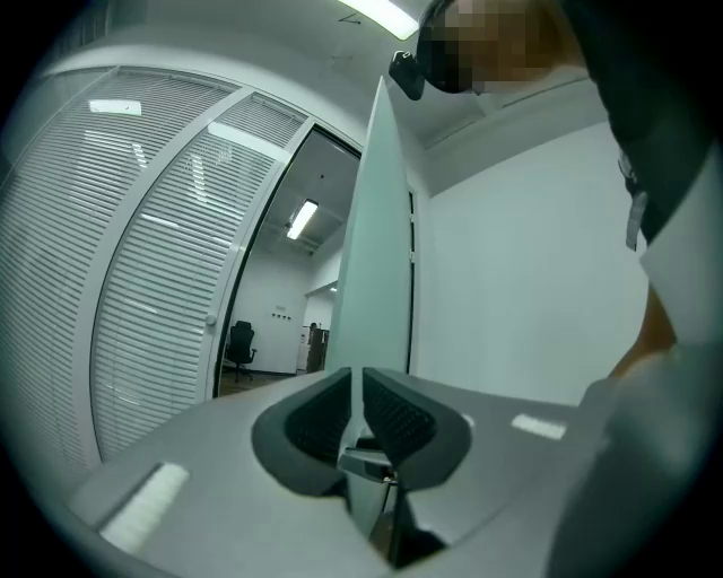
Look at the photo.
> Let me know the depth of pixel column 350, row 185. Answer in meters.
2.477 meters
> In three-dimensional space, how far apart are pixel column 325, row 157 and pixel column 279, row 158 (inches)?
78.4 inches
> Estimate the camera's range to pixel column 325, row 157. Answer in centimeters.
204.9 centimeters
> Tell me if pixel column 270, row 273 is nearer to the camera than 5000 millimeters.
Yes
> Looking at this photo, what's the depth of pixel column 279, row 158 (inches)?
22.1 inches
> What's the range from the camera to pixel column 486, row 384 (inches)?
26.9 inches
